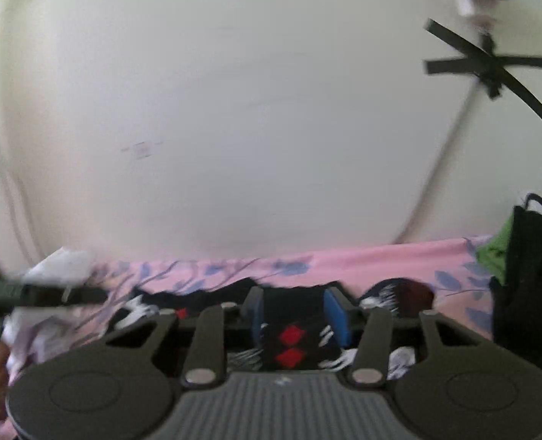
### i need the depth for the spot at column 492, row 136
26.4 centimeters.

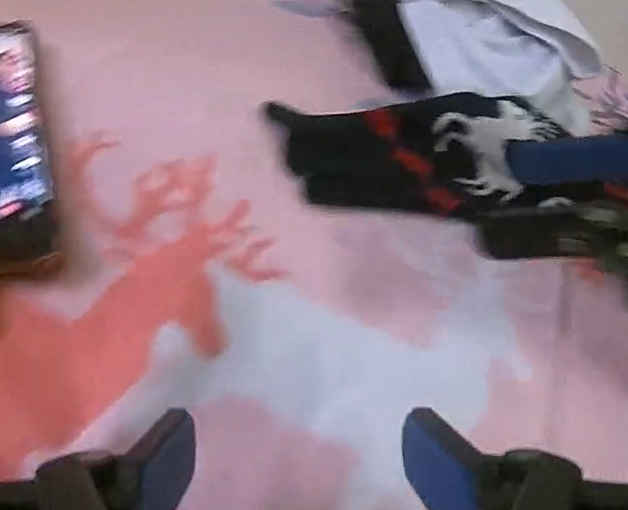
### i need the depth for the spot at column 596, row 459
24.9 centimeters.

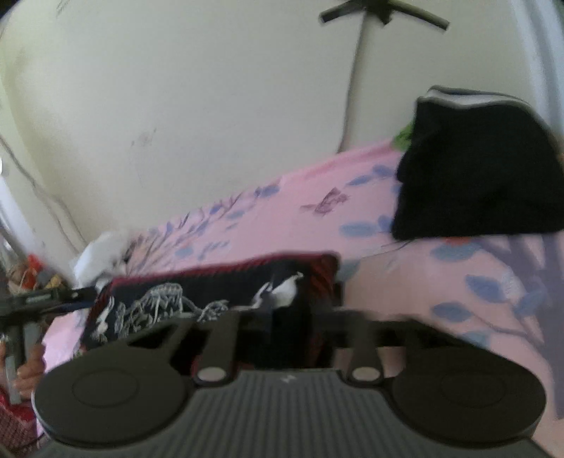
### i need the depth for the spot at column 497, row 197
16.8 centimeters.

